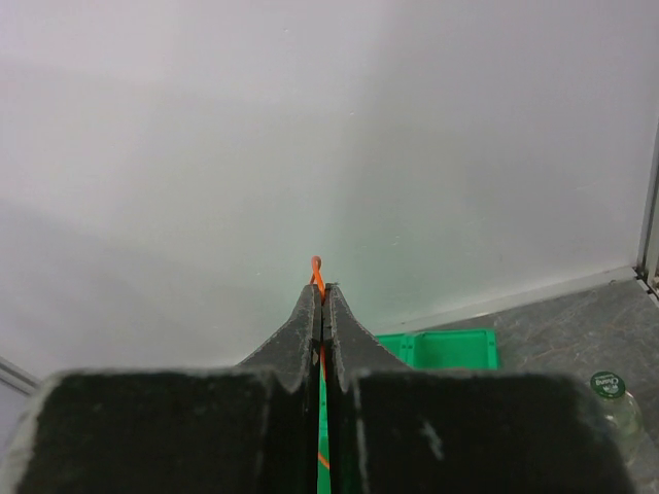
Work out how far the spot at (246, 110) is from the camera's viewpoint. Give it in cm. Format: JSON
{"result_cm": 48.4}
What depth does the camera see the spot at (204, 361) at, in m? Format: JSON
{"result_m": 0.812}
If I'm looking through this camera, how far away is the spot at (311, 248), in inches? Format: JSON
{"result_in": 24.5}
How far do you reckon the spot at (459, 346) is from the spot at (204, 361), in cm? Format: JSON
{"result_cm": 49.9}
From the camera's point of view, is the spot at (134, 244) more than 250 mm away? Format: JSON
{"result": true}
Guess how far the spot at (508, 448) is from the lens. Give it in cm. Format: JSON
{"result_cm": 3.0}
